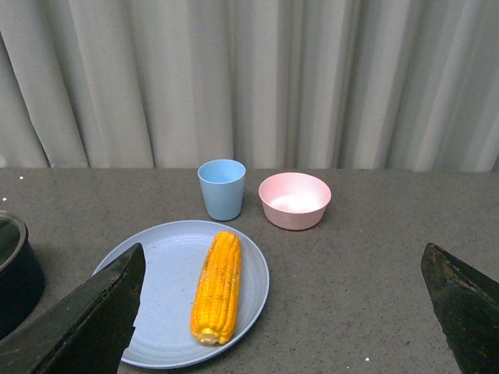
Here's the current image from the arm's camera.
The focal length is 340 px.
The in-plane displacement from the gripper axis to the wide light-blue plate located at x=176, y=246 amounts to 12 centimeters to the left and 27 centimeters down.
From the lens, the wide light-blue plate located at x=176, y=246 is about 50 centimeters away.
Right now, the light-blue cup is 44 centimeters from the gripper tips.
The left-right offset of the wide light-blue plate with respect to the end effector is 12 centimeters to the left.
